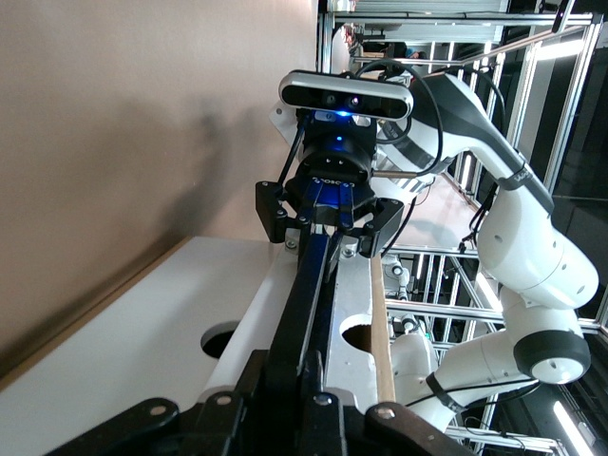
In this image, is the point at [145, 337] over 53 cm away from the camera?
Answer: no
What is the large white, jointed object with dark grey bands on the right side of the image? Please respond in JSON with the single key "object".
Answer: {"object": "robot arm"}
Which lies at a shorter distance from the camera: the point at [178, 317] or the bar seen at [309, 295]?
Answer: the bar seen at [309, 295]
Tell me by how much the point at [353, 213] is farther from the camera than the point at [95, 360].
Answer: 9.3 cm
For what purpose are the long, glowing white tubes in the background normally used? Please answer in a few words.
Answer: Lighting the room
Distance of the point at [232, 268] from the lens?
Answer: 33.2 cm
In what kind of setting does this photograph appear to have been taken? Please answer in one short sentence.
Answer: It appears to have been taken in a robotics laboratory or workshop.
